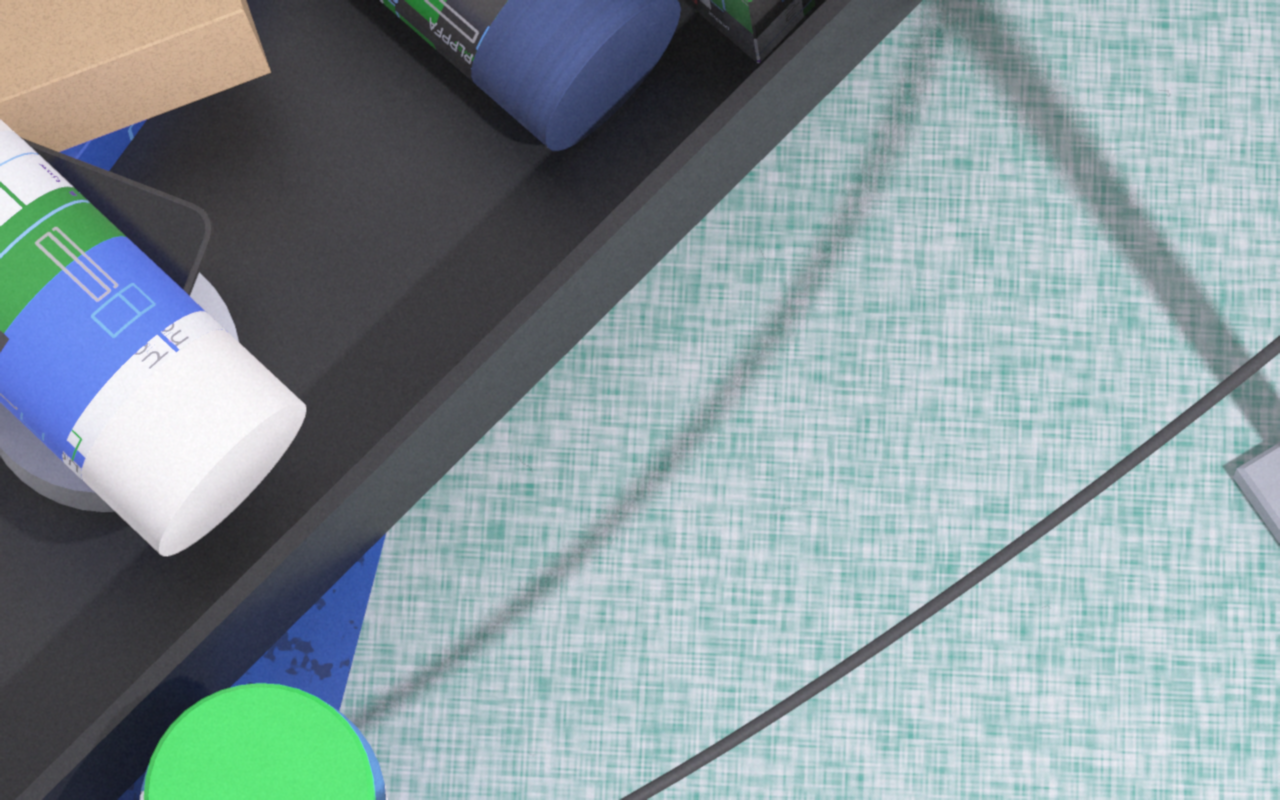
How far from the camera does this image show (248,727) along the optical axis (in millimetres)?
1596

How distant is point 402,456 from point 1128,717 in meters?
0.293

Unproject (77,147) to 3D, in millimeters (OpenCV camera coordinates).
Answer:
(-217, -97, 1743)

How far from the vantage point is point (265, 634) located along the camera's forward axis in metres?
1.704

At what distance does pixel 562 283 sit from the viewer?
66.52 inches

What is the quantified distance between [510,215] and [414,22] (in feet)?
0.278

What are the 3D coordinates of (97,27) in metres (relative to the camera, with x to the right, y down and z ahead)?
(-0.206, -0.142, 1.717)

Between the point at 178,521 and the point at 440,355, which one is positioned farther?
the point at 440,355

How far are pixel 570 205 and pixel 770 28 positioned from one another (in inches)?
4.13

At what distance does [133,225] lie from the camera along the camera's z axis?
1712 mm

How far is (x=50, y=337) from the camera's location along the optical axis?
1.629m

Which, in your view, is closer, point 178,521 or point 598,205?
point 178,521

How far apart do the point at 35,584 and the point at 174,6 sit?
0.227 metres

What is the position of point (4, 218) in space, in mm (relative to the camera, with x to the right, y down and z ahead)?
(-230, -66, 1639)

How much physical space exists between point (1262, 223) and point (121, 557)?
18.29 inches

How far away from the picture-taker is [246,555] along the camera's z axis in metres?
1.731

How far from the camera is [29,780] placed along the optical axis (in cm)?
170.2

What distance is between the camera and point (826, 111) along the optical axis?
179.5 cm

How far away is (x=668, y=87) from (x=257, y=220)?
0.561ft

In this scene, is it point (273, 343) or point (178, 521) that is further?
point (273, 343)

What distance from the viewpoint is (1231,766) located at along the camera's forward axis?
1.706 metres
